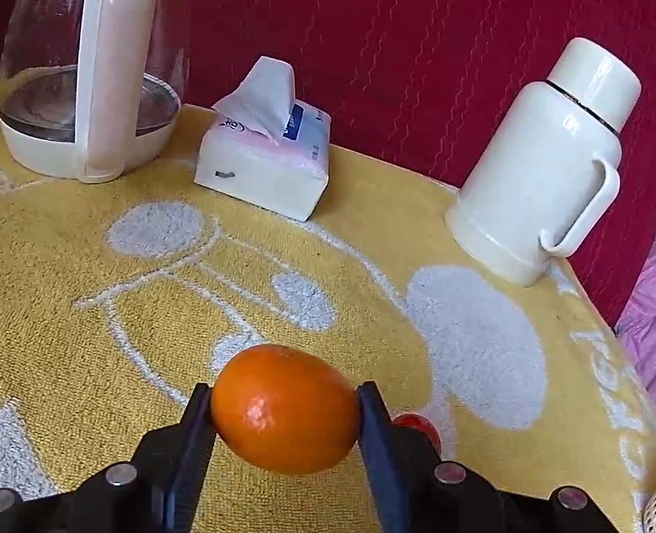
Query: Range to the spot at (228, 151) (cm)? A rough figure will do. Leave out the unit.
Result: 28
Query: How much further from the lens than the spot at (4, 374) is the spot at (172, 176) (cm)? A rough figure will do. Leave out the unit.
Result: 16
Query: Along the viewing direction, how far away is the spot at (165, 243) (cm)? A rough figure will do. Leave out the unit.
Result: 24
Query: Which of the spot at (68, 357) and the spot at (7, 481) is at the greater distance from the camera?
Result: spot at (68, 357)
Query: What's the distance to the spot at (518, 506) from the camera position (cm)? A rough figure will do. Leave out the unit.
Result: 7
